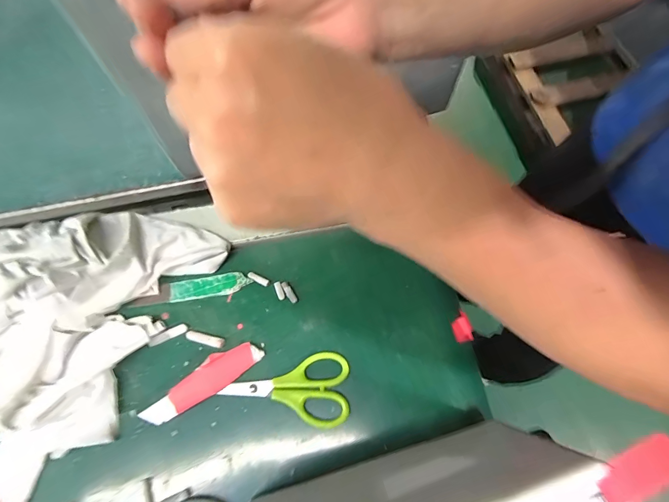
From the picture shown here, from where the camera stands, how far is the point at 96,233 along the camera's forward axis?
1.111 feet

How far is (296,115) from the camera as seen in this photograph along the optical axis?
0.109 meters

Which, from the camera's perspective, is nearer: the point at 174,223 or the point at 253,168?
the point at 253,168

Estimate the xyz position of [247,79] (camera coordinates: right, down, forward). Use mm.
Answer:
(-25, -49, 104)

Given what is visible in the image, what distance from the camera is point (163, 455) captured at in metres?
0.302

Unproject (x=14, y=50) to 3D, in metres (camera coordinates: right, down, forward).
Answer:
(-0.413, -0.259, 0.470)

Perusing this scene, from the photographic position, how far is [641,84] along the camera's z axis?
1.306 feet

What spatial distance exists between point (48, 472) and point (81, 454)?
0.026 metres

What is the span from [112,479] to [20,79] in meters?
0.469

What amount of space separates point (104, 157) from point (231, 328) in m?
0.255

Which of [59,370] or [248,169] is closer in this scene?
[248,169]

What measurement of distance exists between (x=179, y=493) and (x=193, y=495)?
0.036 ft

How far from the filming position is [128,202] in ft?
1.331

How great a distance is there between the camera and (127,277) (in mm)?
318

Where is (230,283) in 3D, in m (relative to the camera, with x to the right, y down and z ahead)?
(-0.097, 0.031, 0.341)

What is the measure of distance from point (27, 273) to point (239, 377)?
7.34 inches

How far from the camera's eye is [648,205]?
0.367m

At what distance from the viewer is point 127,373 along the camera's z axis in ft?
1.040

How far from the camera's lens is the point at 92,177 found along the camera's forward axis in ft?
1.319

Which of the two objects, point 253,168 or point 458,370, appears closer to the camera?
point 253,168

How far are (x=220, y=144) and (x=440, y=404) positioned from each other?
274 mm
